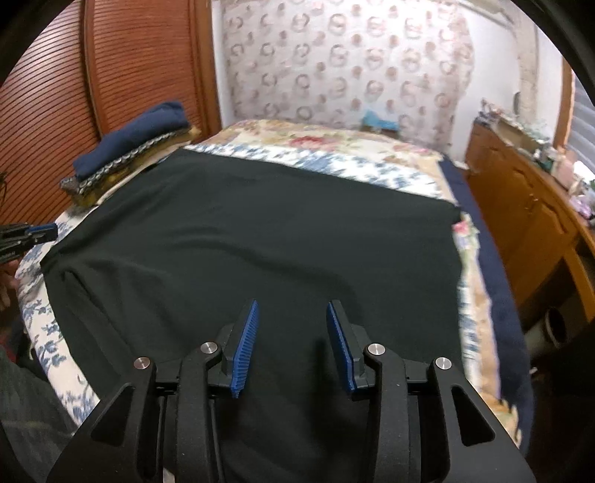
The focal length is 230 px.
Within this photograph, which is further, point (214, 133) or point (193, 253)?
point (214, 133)

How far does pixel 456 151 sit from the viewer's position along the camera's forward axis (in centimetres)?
154.9

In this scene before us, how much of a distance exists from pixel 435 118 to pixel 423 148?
27.13 inches

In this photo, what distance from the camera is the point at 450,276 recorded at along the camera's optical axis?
15.7 centimetres

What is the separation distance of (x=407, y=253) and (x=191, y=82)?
143.4cm

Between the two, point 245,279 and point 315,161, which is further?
point 315,161

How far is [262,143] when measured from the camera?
114.1 centimetres

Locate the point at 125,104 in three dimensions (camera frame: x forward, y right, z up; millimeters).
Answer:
(679, -733, 628)

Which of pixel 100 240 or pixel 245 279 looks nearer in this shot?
pixel 245 279

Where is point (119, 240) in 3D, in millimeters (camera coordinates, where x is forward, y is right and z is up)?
(216, -200, 6)

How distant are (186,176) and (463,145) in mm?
2238

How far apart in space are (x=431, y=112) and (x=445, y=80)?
1.126 feet

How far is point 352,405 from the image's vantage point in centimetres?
10.4

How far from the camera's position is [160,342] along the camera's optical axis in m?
0.136

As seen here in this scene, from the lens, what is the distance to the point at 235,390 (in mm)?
64

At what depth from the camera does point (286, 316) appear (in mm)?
149

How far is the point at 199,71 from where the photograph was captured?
1002 mm
